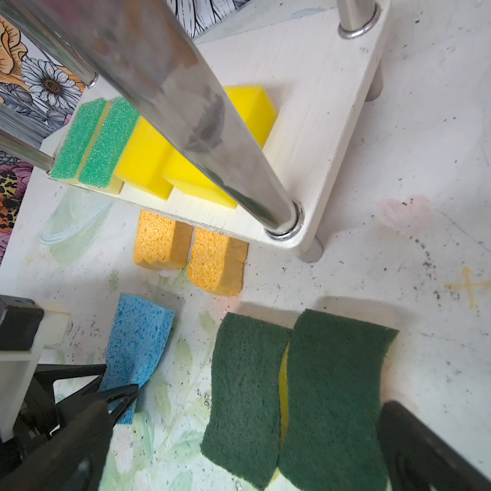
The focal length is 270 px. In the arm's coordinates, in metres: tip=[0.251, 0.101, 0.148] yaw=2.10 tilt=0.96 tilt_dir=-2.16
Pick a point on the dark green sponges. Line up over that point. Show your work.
Dark green sponges: at (326, 381)
Spot straight below the gripper: (331, 393)
Offset right in the image ~ -0.002 m
Offset up in the image ~ 0.007 m
Image right, in the arm's axes = (cos(yaw), sin(yaw)) = (cos(2.10), sin(2.10)) = (-0.505, 0.863)
Image up, in the arm's axes = (-sin(yaw), cos(yaw)) = (-0.863, -0.505)
Move = offset right * image right + offset up * image up = -0.002 * (-0.505, 0.863) + 0.007 * (-0.863, -0.505) = (-0.005, -0.005) m
Goal = tip + move = (0.251, 0.101) + (-0.005, -0.005) = (0.246, 0.096) m
Length of the move = sqrt((-0.005)**2 + (-0.005)**2) = 0.007 m
Already lined up (within 0.02 m)? 0.007 < 0.02, so yes
